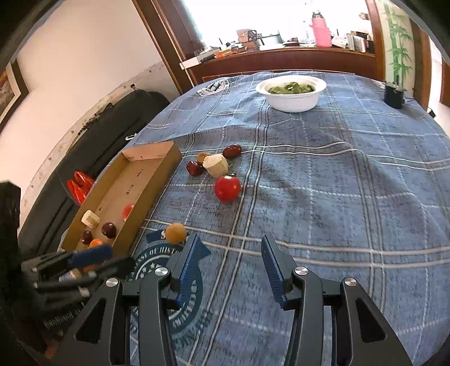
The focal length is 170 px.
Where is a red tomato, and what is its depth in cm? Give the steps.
Location: (227, 188)
Opposite edges: (214, 188), (240, 188)
Apparent size = 240 - 214 = 26 px
Physical size ≈ 3.2 cm
Depth = focal length × physical size / apparent size = 170 × 3.2 / 26 = 20.9 cm
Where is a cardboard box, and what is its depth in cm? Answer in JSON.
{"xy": [136, 177], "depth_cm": 33.7}
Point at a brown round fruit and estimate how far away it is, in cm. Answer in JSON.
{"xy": [232, 151], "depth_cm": 26.7}
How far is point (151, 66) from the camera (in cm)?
118.1
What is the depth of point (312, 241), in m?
0.16
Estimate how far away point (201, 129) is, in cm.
35.8
